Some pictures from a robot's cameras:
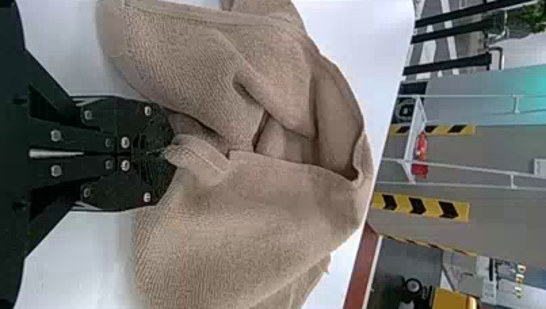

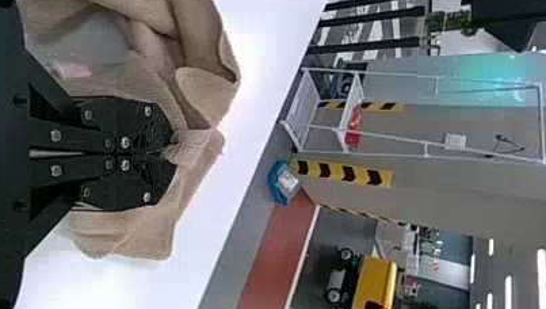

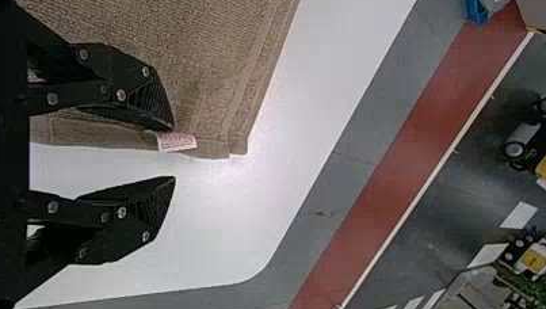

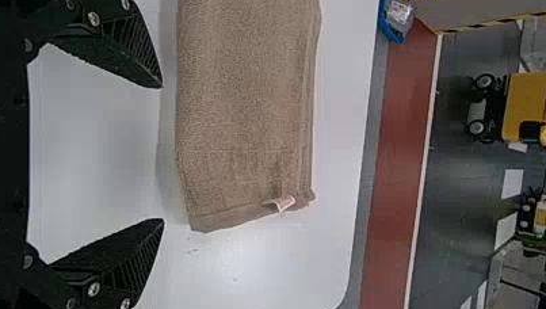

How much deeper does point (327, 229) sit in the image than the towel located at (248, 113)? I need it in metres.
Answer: Subtracting the depth of the towel located at (248, 113) from that of point (327, 229) gives 0.11 metres.
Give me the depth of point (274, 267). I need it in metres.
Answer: The camera sees point (274, 267) at a depth of 0.34 metres.
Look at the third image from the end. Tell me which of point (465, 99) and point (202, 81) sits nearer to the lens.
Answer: The nearer to the camera, of point (465, 99) and point (202, 81), is point (202, 81).
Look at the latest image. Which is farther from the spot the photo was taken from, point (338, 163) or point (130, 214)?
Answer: Checking point (338, 163) against point (130, 214), the farther from the camera turns out to be point (338, 163).
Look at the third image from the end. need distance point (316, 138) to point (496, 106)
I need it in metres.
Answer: Between point (316, 138) and point (496, 106), the distance is 1.30 metres.
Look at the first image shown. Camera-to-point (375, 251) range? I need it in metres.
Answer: The depth of point (375, 251) is 2.83 metres.
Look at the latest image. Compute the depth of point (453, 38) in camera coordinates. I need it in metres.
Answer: The scene depth at point (453, 38) is 2.85 metres.
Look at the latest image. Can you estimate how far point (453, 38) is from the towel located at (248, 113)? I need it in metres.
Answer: The real-world distance between the towel located at (248, 113) and point (453, 38) is approximately 3.32 metres.
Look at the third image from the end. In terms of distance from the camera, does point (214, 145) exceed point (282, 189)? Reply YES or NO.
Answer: NO.
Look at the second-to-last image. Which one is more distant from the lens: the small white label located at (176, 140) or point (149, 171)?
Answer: Looking at the small white label located at (176, 140) and point (149, 171), the one further back is point (149, 171).
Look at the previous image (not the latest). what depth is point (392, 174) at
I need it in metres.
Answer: As far as I can tell, point (392, 174) is 2.11 metres from the camera.
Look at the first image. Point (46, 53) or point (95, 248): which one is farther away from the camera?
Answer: Of point (46, 53) and point (95, 248), the one with the larger depth is point (95, 248).
